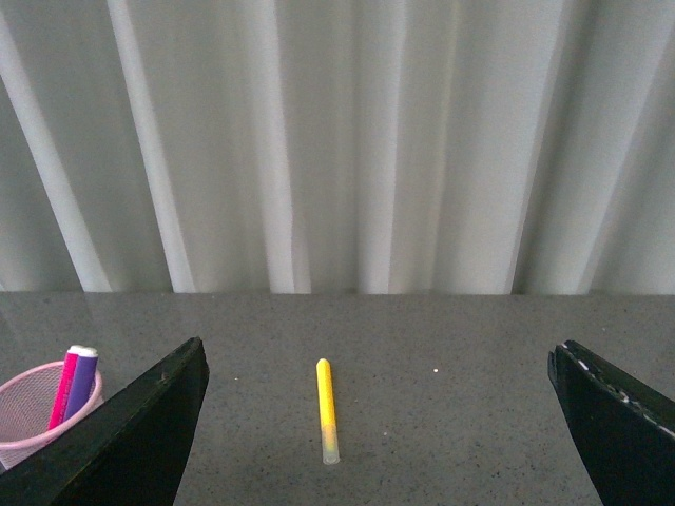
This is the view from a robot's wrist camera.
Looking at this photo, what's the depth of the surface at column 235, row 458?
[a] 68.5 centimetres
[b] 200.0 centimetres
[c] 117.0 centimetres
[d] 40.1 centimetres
[d]
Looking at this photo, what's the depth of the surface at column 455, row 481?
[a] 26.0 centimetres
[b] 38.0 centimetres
[b]
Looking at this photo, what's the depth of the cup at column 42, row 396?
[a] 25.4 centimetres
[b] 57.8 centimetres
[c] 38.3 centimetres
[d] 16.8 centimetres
[c]
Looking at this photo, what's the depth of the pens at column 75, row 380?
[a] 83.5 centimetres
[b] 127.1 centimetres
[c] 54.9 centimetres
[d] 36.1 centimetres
[d]
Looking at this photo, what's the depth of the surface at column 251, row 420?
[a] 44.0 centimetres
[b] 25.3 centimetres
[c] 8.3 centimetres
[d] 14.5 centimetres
[a]
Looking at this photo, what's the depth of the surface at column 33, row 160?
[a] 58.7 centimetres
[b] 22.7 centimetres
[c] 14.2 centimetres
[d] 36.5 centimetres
[a]
